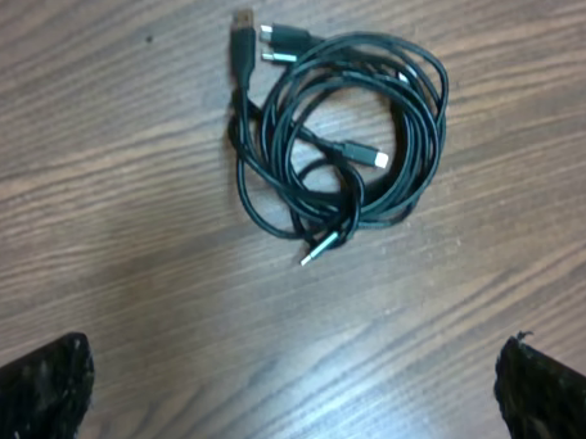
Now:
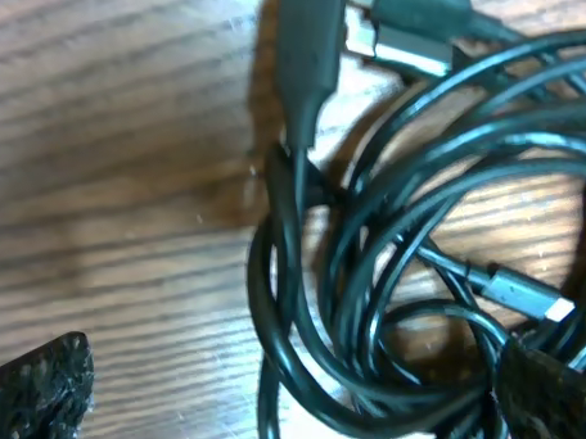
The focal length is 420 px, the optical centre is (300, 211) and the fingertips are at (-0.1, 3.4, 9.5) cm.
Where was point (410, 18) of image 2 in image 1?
[286, 43]
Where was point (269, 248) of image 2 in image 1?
[234, 126]
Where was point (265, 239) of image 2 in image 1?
[232, 123]
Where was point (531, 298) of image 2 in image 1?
[364, 153]
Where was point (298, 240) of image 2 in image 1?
[245, 119]
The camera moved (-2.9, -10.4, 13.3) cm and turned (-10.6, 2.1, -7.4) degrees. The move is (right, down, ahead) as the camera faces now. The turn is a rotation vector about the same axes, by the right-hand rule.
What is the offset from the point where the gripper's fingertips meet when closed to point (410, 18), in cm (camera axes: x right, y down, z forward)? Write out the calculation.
Same point in image 1: (286, 43)
Lens distortion: small
Corrected for the turn = (286, 43) rotated by (10.6, -2.1, 7.4) degrees = (298, -57)
Disparity in x = 298 - 410 = -112 px
Pixels from centre = 298 - 300 = -2 px
Depth = (focal length * move right - pixels from centre * move ahead) / disparity = (420 * (-2.9) - (-2) * 13.3) / (-112) = (-1218 - (-26.6)) / (-112) = -1191.4 / (-112) = 10.6 cm
Right of the camera = (x - centre x) * depth / focal length = (410 - 300) * 10.6 / 420 = 2.8 cm
Down from the camera = (y - centre y) * depth / focal length = (18 - 211) * 10.6 / 420 = -4.9 cm
From the fingertips = (right, down, depth) - fingertips = (2.8, -4.9, 10.6) - (-0.1, 3.4, 9.5) = (2.9, -8.3, 1.1) cm
Between the fingers? no
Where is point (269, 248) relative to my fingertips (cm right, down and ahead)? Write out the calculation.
Same point in image 1: (234, 126)
Lens distortion: small
Corrected for the turn = (234, 126) rotated by (10.6, -2.1, 7.4) degrees = (231, 31)
Disparity in y = 31 - 248 = -217 px
Pixels from centre = 31 - 211 = -180 px
Depth = (focal length * move down - pixels from centre * move ahead) / disparity = (420 * (-10.4) - (-180) * 13.3) / (-217) = (-4368 - (-2394)) / (-217) = -1974 / (-217) = 9.1 cm
Right of the camera = (x - centre x) * depth / focal length = (269 - 300) * 9.1 / 420 = -0.7 cm
Down from the camera = (y - centre y) * depth / focal length = (248 - 211) * 9.1 / 420 = 0.8 cm
From the fingertips = (right, down, depth) - fingertips = (-0.7, 0.8, 9.1) - (-0.1, 3.4, 9.5) = (-0.6, -2.6, -0.4) cm
Between the fingers? no
